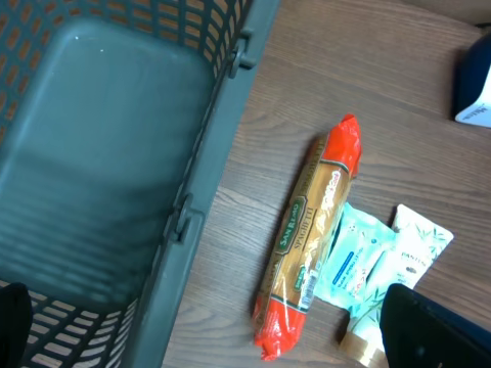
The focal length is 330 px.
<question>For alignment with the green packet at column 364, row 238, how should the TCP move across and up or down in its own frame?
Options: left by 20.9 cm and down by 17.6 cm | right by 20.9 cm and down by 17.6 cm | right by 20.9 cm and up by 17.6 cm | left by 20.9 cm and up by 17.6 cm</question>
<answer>right by 20.9 cm and down by 17.6 cm</answer>
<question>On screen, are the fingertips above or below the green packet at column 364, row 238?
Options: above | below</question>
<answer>below</answer>
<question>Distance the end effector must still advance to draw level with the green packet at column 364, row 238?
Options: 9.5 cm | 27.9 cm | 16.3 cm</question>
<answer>27.9 cm</answer>
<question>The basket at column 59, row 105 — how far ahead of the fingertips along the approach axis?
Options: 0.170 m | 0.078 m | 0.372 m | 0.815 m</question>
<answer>0.372 m</answer>
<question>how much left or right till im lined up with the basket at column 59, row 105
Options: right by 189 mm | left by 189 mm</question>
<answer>left by 189 mm</answer>
